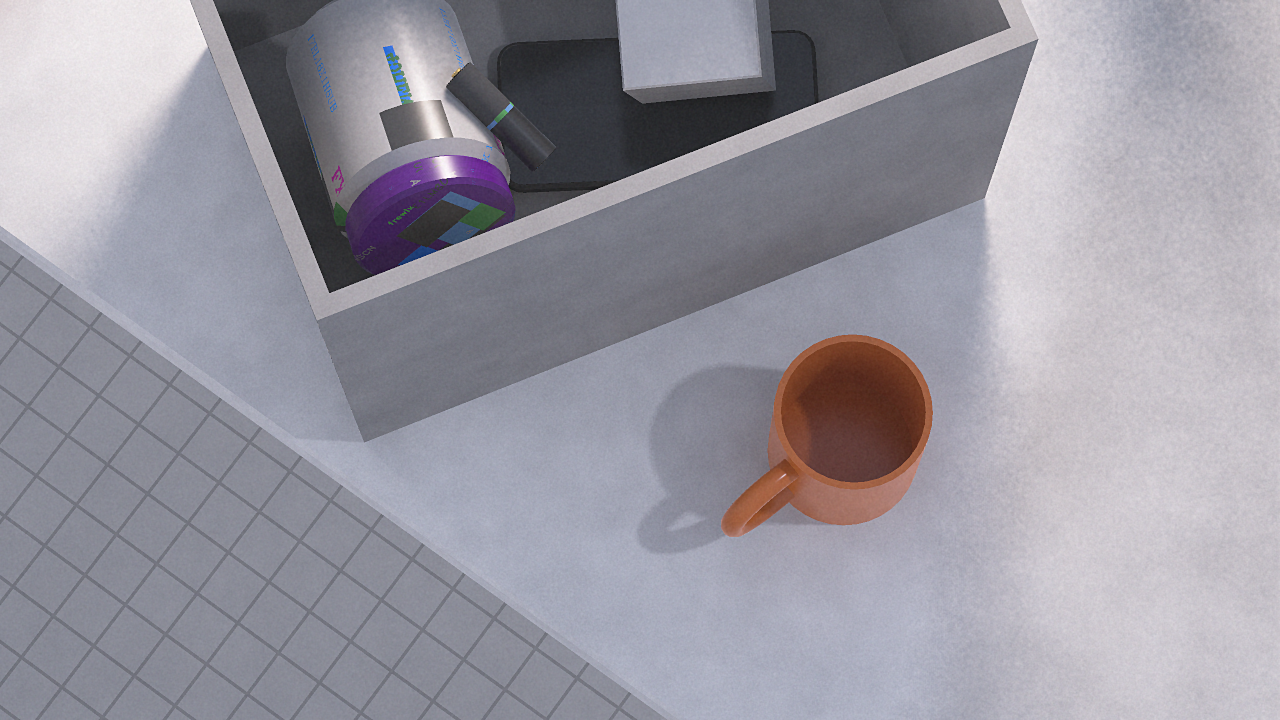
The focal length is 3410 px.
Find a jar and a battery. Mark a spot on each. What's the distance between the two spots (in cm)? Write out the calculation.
Jar: at (396, 129), depth ~ 137.8 cm
Battery: at (500, 116), depth ~ 138.8 cm
Difference in the image plane ~ 4.2 cm
Depth difference = 138.8 - 137.8 = 1.0 cm
Straight-line distance = sqrt(difference in the image plane**2 + depth difference**2) = sqrt(4.2**2 + 1.0**2) = 4.3 cm
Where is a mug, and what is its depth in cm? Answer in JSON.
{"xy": [840, 435], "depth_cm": 150.9}
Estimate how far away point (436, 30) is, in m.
1.414
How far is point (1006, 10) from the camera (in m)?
1.328
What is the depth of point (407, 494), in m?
1.508
